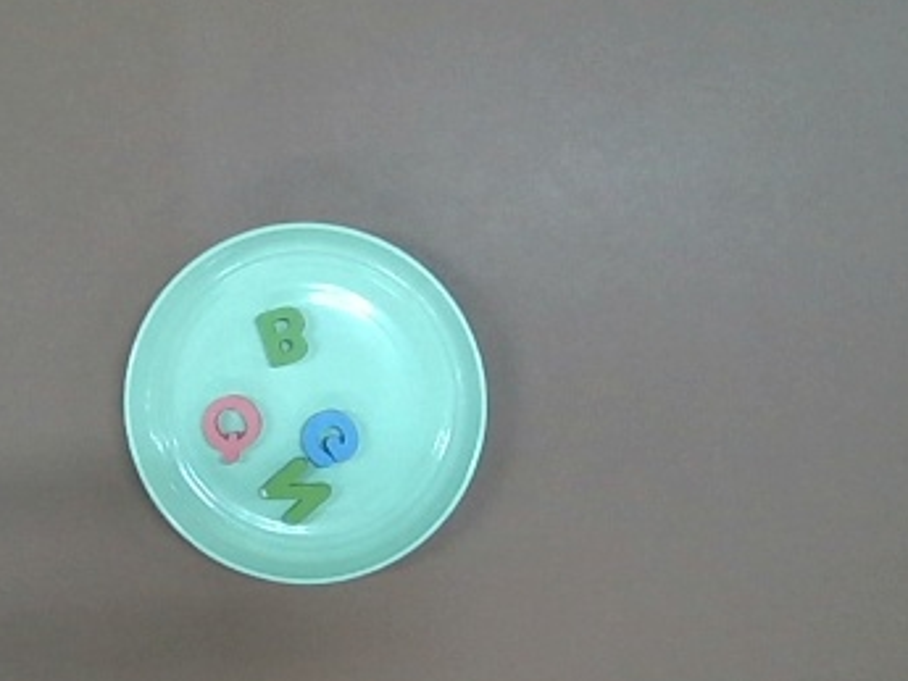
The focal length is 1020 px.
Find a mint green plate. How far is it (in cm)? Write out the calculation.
Pixel: (301, 322)
Edge pixels: (125, 403), (485, 403)
Span in pixels = 485 − 125 = 360 px
True span ≈ 19.8 cm
Depth = focal length × true span / span in pixels = 1020 × 19.8 / 360 = 56.1 cm
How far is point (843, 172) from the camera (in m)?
0.557
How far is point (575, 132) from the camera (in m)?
0.557
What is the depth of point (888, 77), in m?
0.548
